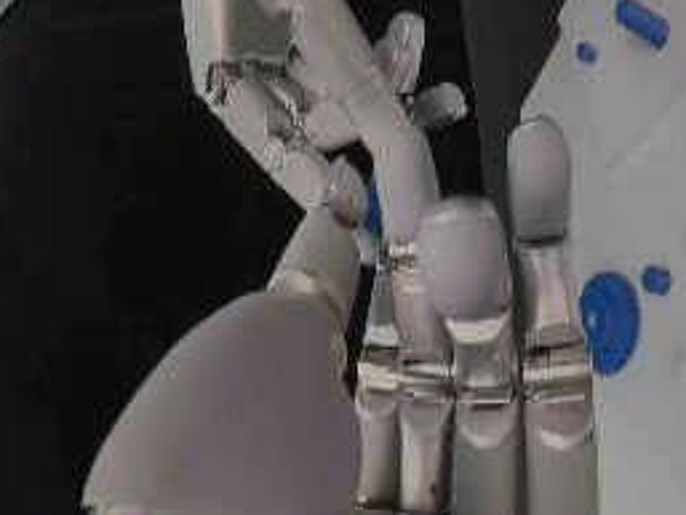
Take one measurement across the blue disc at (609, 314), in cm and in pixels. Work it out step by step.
Real span ≈ 5.5 cm
Opposite edges: (601, 272), (621, 369)
Span in pixels = sqrt((621 - 601)^2 + (369 - 272)^2) = 99 px
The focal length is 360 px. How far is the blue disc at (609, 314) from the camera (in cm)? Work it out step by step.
Depth = focal length * real span / span in pixels = 360 * 5.5 / 99 = 20.0 cm
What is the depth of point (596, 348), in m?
0.204
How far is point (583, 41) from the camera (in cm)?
22.6
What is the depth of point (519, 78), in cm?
38.6
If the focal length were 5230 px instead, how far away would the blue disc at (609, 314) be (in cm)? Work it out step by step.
Depth = focal length * real span / span in pixels = 5230 * 5.5 / 99 = 290.6 cm
